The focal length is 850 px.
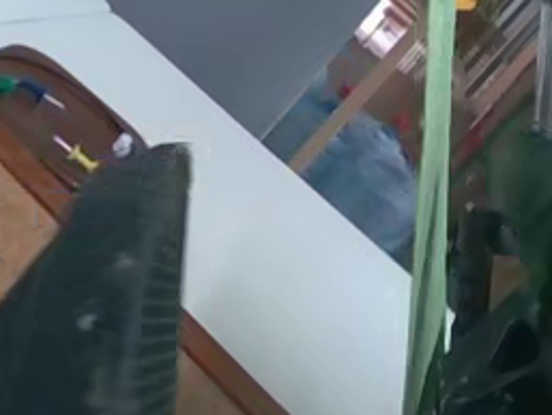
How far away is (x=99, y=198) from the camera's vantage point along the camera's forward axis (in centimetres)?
8.5

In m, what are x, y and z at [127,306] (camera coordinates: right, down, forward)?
(-0.012, 0.008, 0.068)

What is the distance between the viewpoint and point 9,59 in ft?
1.299

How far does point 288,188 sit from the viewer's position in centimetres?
60.2

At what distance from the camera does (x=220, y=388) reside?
308 mm

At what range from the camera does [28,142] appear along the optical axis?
0.349 meters

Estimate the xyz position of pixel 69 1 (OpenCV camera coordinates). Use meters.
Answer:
(-0.146, -0.146, 0.582)

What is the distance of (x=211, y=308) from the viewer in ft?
1.297

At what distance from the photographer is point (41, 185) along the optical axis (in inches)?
12.71

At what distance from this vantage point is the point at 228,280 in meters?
0.426

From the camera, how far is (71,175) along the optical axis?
0.353 m
